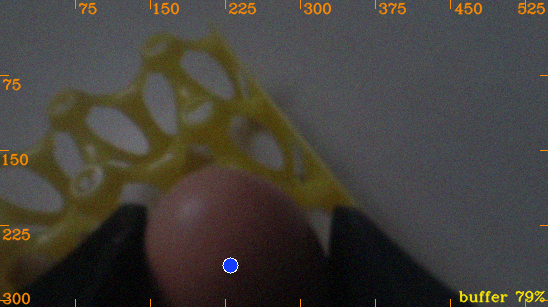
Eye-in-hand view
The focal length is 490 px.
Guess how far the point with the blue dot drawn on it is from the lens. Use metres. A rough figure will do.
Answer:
0.10 m
